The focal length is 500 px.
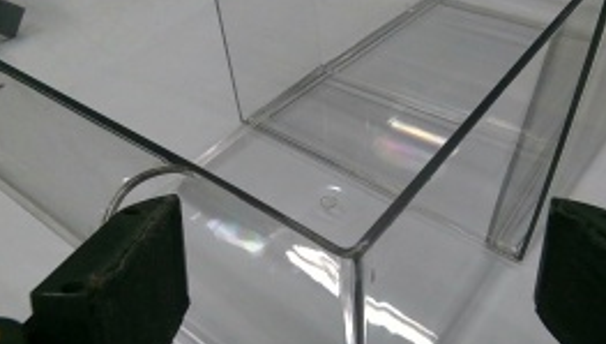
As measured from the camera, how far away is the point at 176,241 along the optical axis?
3.68 inches

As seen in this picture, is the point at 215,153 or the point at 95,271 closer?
the point at 95,271

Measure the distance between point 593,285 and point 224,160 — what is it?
0.188 meters

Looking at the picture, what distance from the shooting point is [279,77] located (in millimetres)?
250

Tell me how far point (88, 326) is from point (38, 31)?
0.512 ft

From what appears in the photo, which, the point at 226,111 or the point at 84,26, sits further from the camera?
the point at 226,111

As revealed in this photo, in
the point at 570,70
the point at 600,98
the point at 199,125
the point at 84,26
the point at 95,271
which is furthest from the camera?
the point at 199,125

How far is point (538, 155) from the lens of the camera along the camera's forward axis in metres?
0.147

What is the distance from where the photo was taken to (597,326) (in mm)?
79

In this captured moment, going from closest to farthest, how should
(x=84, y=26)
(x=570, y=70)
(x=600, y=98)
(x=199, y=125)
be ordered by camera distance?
(x=570, y=70) < (x=600, y=98) < (x=84, y=26) < (x=199, y=125)

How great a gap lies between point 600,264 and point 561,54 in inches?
2.47

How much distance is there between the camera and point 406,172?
0.230 meters

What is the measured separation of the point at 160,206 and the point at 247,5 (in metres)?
0.154

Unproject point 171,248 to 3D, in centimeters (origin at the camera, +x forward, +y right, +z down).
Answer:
(9.2, -2.4, 1.4)

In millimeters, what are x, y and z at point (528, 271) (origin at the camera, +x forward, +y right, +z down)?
(184, 86, 38)

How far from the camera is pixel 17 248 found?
0.216 meters

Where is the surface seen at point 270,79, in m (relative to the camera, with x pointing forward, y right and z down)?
(0.250, -0.015, -0.045)

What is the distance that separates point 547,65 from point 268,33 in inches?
5.53

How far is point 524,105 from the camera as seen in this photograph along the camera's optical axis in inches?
4.79

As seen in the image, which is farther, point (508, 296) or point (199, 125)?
point (199, 125)

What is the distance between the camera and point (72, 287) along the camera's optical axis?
0.221 feet

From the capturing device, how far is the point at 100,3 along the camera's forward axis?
0.198 meters

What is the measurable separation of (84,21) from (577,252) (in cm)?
18.7
